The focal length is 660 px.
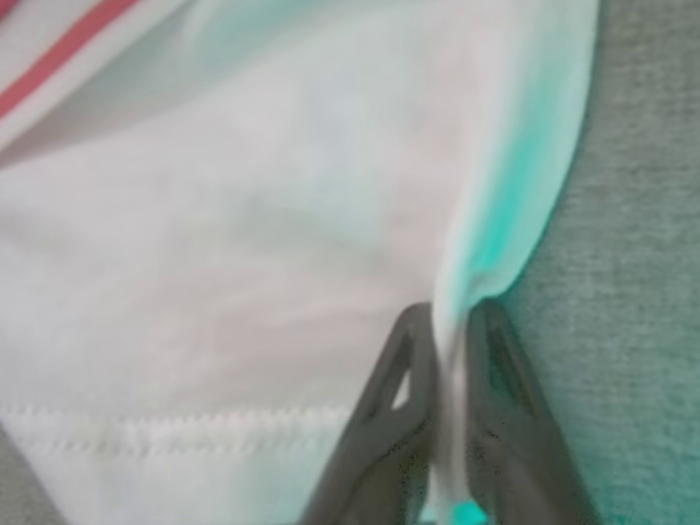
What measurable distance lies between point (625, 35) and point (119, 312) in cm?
8.9

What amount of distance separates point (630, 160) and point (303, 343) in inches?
2.14

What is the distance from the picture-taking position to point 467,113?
9.5cm

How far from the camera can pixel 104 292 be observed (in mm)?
117

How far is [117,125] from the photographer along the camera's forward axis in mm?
122

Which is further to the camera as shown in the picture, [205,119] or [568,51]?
[205,119]

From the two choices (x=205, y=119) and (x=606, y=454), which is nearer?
(x=606, y=454)

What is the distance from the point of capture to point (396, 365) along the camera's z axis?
0.285 feet

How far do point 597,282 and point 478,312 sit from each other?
16mm

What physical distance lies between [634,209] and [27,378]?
0.102m

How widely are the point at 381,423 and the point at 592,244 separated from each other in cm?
3.6

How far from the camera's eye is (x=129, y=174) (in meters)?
0.119

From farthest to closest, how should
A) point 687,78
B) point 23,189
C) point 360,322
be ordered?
point 23,189, point 360,322, point 687,78

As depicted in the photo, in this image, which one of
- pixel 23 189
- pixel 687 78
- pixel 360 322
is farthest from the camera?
pixel 23 189

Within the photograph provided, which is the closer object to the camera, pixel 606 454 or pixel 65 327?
pixel 606 454

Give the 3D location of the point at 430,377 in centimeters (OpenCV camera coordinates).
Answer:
(1.0, 1.5, 8.4)

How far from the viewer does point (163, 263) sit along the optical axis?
0.114m

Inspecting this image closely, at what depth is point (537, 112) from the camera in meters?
0.089

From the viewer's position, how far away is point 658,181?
0.262ft

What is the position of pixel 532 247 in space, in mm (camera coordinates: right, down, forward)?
(25, -2, 89)

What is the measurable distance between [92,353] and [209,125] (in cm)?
4.2

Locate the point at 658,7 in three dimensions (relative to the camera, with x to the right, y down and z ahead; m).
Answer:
(0.040, -0.033, 0.082)

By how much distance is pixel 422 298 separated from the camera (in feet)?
0.318
